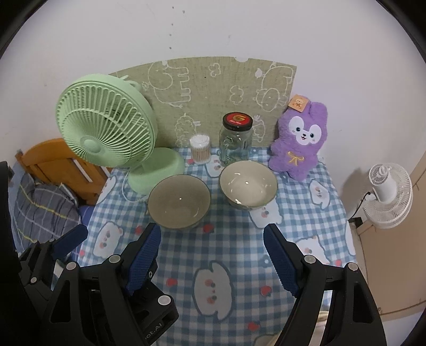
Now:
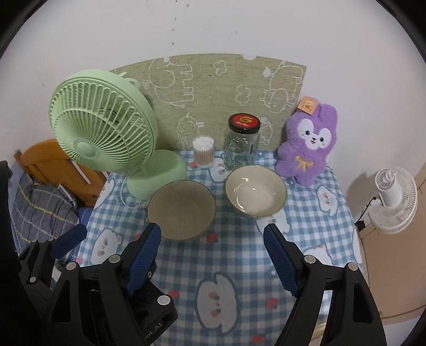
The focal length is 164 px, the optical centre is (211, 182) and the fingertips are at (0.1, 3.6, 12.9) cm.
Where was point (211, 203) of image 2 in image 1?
[206, 197]
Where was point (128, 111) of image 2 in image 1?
[131, 111]
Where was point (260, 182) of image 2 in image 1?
[253, 177]
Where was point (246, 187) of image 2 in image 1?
[239, 181]
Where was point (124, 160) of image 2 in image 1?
[126, 156]
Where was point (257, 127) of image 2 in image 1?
[249, 125]
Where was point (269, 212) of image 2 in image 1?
[262, 204]
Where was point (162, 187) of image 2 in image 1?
[161, 182]
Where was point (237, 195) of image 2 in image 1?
[231, 188]
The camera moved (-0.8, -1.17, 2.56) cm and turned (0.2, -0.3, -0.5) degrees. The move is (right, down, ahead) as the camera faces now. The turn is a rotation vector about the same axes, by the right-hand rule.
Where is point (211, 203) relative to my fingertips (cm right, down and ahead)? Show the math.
Match in image 1: (206, 197)
Lens distortion: small
Corrected for the turn = (206, 197) rotated by (-0.2, 0.3, 0.5) degrees = (207, 198)
Parallax in y = 198 - 203 = -5 px, too small to triangulate
Depth ≈ 30.2 cm
Right of the camera ≈ -0.2 cm
Down from the camera ≈ 3.9 cm
Offset = (right, down, depth) - fingertips = (-0.2, 3.9, 30.2) - (0.1, 3.6, 12.9) = (-0.3, 0.3, 17.3) cm
Would closing now pinch that exact spot? no
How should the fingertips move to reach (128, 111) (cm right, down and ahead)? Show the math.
Match in image 1: (131, 111)
Lens distortion: too large to triangulate
Depth ≈ 17.4 cm
Right of the camera ≈ -10.5 cm
Down from the camera ≈ -9.0 cm
Offset = (right, down, depth) - fingertips = (-10.5, -9.0, 17.4) - (0.1, 3.6, 12.9) = (-10.6, -12.6, 4.5) cm
Would closing now pinch that exact spot? no
